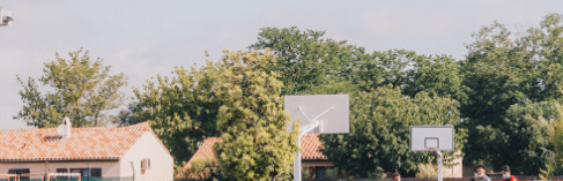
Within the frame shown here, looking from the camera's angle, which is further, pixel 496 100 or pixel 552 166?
pixel 496 100

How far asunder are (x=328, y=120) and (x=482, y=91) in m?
38.7

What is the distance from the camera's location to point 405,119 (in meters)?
62.0

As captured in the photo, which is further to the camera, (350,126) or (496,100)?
(496,100)

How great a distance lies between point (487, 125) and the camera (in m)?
75.7

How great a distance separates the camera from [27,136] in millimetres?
73935

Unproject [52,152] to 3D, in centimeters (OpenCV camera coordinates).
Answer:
(-1430, 399, 7086)

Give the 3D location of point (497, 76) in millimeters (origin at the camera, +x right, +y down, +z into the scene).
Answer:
(15481, -1048, 76511)

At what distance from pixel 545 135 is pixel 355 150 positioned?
14077 millimetres

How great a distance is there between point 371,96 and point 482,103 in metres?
15.3

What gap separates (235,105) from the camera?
16477 mm

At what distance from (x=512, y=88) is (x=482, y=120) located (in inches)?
129

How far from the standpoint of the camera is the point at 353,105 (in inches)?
2557

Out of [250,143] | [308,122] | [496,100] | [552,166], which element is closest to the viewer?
[250,143]

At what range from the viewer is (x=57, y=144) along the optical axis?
71.9 m

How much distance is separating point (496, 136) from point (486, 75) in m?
5.85

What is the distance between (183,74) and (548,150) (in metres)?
27.1

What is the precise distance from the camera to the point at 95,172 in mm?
70025

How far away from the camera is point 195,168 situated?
72316 millimetres

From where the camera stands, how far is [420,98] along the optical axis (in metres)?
68.7

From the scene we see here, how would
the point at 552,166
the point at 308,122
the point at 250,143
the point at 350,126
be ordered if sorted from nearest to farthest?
the point at 250,143 → the point at 308,122 → the point at 552,166 → the point at 350,126

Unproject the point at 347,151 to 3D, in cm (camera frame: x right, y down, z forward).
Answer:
(377, 351, 6194)

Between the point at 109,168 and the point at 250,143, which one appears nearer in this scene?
the point at 250,143
